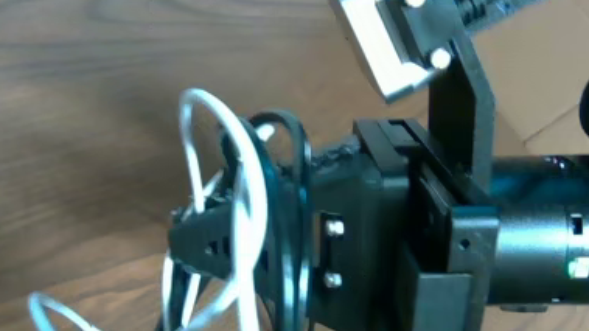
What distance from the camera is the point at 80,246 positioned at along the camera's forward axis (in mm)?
336

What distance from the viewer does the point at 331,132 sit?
0.565 meters

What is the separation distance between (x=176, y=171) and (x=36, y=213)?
119 mm

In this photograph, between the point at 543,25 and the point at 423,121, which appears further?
the point at 543,25

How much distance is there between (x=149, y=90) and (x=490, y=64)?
57.0cm

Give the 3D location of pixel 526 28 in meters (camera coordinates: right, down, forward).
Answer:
(0.332, -0.196, 0.772)

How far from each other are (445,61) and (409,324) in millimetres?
79

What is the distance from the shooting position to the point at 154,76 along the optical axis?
1.536ft

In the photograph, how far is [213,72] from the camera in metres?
0.516

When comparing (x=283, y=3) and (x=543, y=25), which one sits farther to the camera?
(x=543, y=25)

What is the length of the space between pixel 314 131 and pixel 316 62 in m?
0.117

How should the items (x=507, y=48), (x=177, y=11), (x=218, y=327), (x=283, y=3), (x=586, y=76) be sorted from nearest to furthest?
(x=218, y=327)
(x=177, y=11)
(x=283, y=3)
(x=586, y=76)
(x=507, y=48)

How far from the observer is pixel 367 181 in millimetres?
166

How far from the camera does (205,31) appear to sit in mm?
547

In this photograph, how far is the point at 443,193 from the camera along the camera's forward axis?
0.164m

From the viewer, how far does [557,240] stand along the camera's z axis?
0.548 feet

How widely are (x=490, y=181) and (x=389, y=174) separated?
32mm

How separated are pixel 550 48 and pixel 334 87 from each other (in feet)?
1.148

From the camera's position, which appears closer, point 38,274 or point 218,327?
point 38,274

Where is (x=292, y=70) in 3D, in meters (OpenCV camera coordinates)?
(-0.003, -0.107, 0.591)

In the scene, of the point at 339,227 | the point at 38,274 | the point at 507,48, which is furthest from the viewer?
the point at 507,48

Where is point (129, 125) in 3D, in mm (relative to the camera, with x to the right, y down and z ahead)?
(-139, -34, 420)

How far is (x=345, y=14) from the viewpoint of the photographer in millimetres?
156
